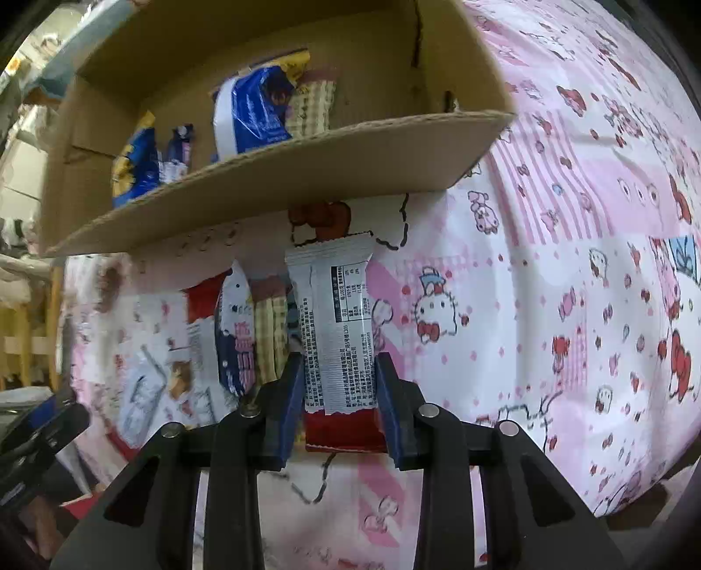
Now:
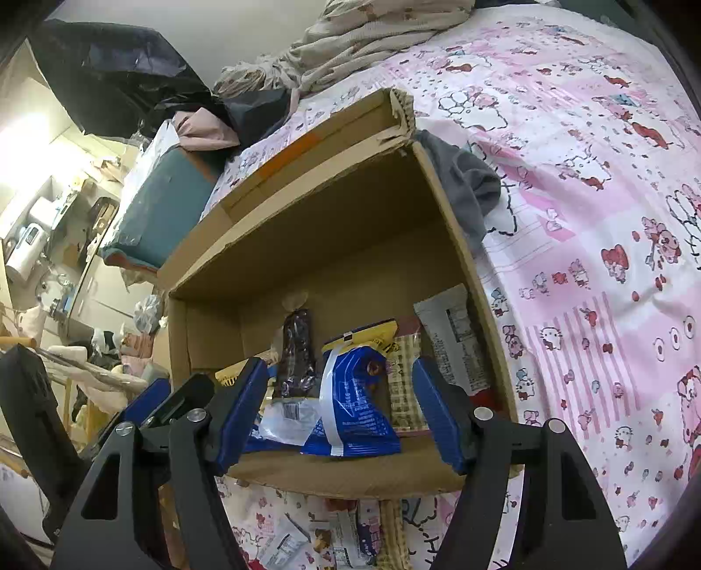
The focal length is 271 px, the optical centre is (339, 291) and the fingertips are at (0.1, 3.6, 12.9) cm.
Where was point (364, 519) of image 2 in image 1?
[227, 323]
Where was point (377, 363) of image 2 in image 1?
[284, 93]
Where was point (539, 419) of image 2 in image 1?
[491, 206]
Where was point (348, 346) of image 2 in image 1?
[255, 69]
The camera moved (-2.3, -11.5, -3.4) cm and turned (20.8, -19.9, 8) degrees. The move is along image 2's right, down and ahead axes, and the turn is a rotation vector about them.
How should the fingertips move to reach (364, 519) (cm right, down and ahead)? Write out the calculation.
Match in image 1: (227, 323)
Lens distortion: too large to triangulate
Estimated depth: about 16.6 cm
Right of the camera: about 2.1 cm
Down from the camera: about 19.0 cm
Offset = (right, down, depth) - fingertips = (2.1, 19.0, 16.6) - (0.1, 3.6, 12.9) = (2.0, 15.4, 3.7) cm
Would closing now pinch that exact spot? no
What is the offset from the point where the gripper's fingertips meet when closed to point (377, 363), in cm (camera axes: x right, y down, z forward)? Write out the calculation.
Match in image 1: (284, 93)
Lens distortion: too large to triangulate
Estimated depth: about 20.3 cm
Right of the camera: about 2.9 cm
Down from the camera: about 5.6 cm
Offset = (right, down, depth) - fingertips = (2.9, 5.6, 20.3) - (0.1, 3.6, 12.9) = (2.8, 2.0, 7.4) cm
Would closing now pinch that exact spot? no
